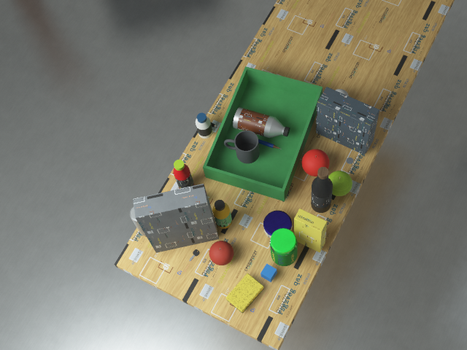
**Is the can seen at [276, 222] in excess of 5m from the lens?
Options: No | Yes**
No

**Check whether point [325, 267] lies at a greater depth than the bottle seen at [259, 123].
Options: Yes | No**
Yes

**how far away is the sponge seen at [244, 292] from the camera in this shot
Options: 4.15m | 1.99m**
1.99m

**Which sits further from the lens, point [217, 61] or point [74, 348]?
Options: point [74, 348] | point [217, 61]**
point [217, 61]

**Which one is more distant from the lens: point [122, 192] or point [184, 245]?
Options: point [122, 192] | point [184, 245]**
point [122, 192]

